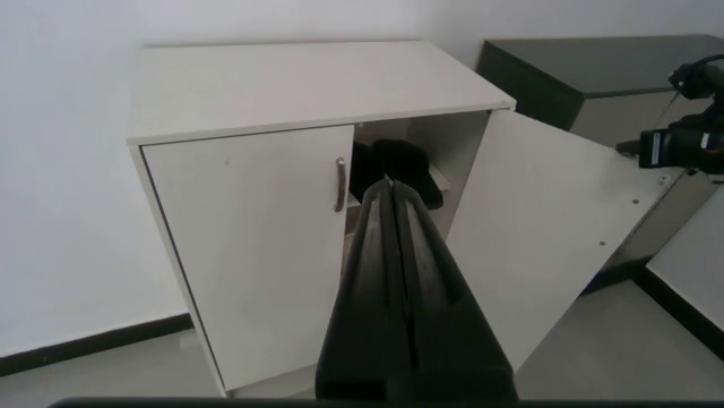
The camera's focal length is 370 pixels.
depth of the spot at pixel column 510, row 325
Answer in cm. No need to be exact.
80
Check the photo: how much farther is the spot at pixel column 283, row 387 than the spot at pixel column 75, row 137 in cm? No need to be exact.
32
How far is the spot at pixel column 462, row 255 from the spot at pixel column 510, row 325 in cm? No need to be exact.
18
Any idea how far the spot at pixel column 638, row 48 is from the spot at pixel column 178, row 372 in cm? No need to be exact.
143
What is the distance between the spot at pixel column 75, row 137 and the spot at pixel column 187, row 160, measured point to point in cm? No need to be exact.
39
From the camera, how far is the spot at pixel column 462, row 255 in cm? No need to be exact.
80
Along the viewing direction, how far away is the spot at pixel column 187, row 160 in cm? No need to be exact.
42
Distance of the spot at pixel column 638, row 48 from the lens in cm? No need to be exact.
88
